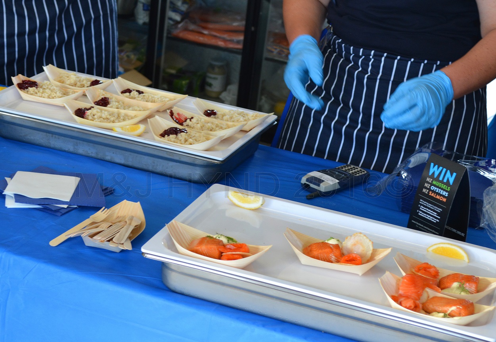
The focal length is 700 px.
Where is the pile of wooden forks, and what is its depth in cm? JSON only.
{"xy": [111, 231], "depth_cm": 98.2}
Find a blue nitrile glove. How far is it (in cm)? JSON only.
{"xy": [418, 102], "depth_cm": 120.7}
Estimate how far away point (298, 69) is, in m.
1.329
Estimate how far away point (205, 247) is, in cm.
90.6
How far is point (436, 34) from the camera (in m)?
1.400
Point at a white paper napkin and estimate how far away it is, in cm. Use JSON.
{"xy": [42, 185], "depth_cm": 108.2}
